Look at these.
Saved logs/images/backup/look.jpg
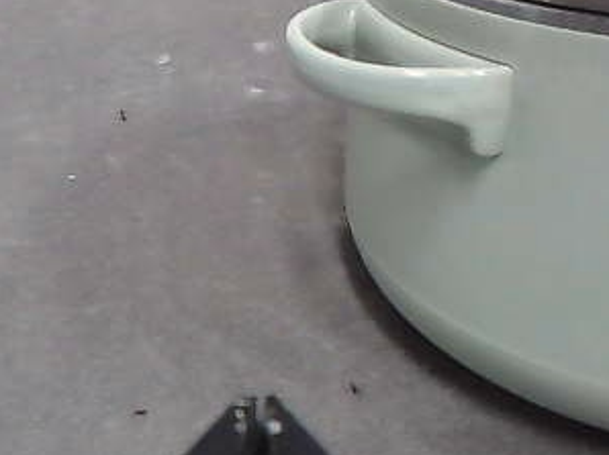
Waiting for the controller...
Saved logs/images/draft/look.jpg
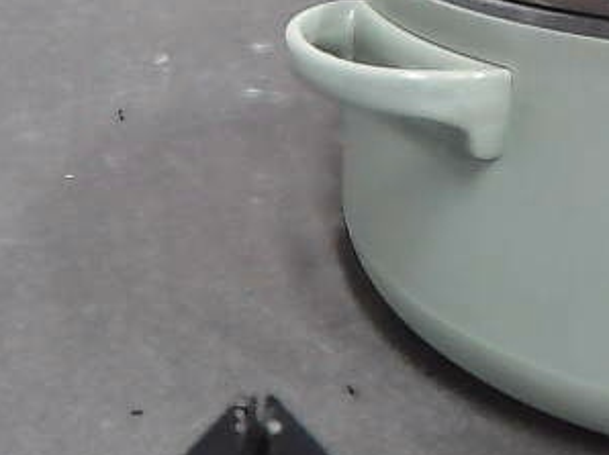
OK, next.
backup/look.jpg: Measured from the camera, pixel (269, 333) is 13 inches away.
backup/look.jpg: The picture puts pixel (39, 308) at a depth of 14 inches.
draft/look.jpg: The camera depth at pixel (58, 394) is 12 inches.
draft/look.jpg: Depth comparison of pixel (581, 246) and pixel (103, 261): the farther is pixel (103, 261).
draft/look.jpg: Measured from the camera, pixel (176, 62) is 23 inches away.
